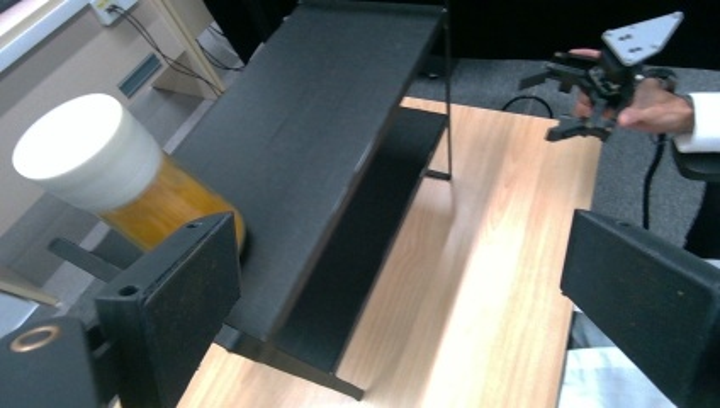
Comparing the spot at <690, 29> with the spot at <406, 191>, the object at greater depth is the spot at <690, 29>.
By my estimate, the spot at <613, 63> is 23.3 in from the camera.
Seen from the camera, the spot at <710, 232> lies at a depth of 28.2 in.
Looking through the camera, the spot at <715, 172> is about 21.8 in away.
The depth of the spot at <686, 41> is 58.1 in.
